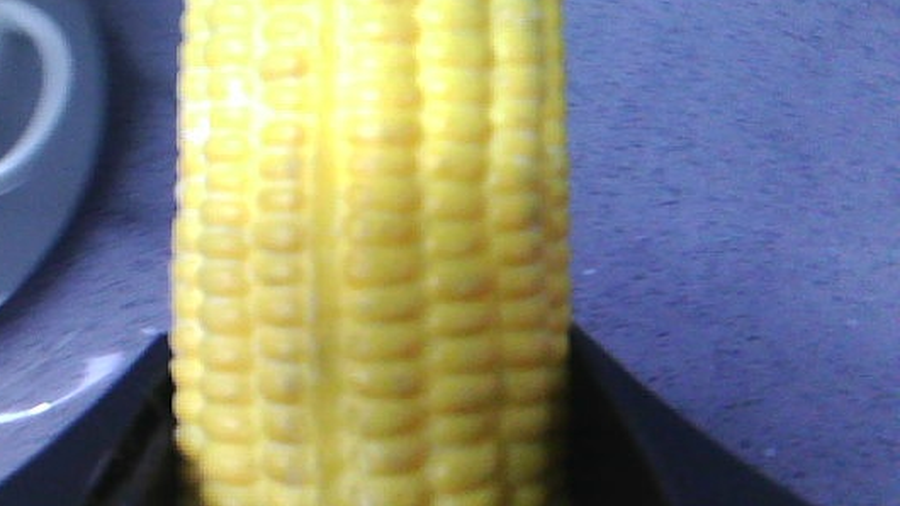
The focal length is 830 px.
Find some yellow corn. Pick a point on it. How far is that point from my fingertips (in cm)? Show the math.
Where the fingertips would meet: pixel (372, 391), depth: about 11.7 cm
Yellow corn: pixel (369, 270), depth: about 7.8 cm
Ahead = object depth - fingertip depth = 7.8 - 11.7 = -3.9 cm
Right of the fingertips: about -0.1 cm
Down from the fingertips: about -2.2 cm
Distance = sqrt(ahead^2 + right^2 + down^2) = sqrt((-3.9)^2 + (-0.1)^2 + (-2.2)^2) = 4.5 cm
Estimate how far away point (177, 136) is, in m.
0.393
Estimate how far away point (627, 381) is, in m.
0.087
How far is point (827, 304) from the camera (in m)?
0.345
